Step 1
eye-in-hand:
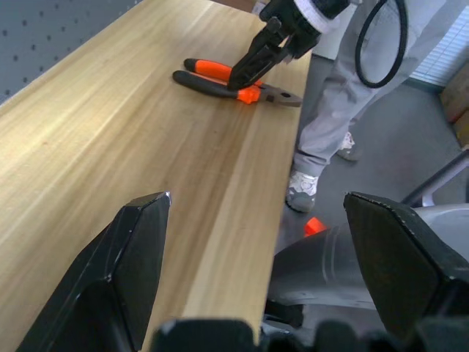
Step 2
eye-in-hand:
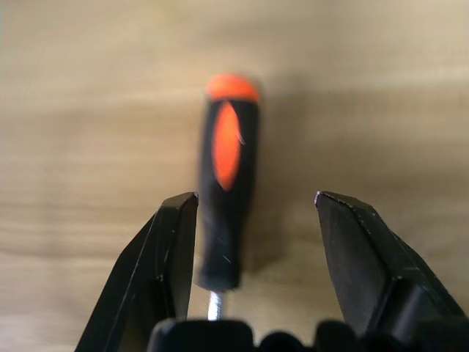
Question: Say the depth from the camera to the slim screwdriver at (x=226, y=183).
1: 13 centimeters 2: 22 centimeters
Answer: 1: 13 centimeters

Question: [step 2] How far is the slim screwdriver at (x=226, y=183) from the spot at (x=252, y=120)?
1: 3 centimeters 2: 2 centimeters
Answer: 1: 3 centimeters

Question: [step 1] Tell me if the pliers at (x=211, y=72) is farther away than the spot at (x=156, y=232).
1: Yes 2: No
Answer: 1: Yes

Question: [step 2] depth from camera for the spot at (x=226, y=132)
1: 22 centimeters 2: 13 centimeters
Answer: 2: 13 centimeters

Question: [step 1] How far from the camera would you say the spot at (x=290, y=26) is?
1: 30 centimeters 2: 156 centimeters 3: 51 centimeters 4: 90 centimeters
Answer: 1: 30 centimeters

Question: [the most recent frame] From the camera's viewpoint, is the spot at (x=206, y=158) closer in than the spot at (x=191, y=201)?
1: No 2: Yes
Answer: 1: No

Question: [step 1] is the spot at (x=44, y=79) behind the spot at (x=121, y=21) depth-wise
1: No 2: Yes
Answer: 1: No

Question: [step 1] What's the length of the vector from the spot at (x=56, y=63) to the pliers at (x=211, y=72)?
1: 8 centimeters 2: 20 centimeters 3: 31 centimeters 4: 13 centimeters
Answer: 2: 20 centimeters

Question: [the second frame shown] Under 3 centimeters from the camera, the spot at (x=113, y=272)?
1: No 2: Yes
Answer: 1: No

